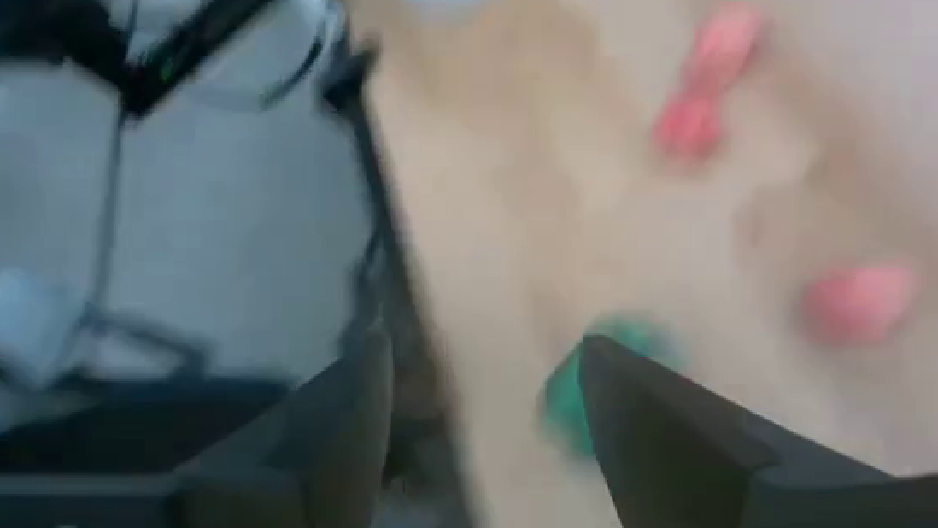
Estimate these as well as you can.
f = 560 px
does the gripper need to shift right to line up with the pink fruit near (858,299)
yes
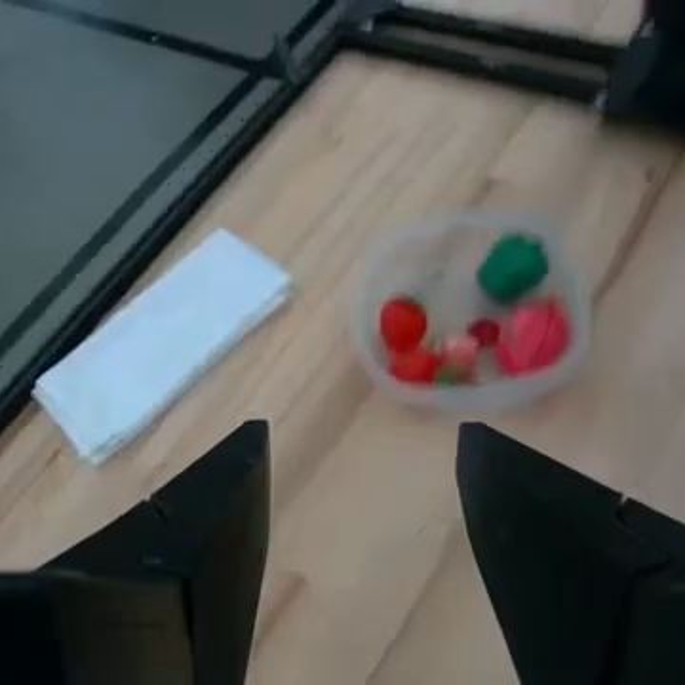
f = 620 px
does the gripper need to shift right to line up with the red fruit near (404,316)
yes
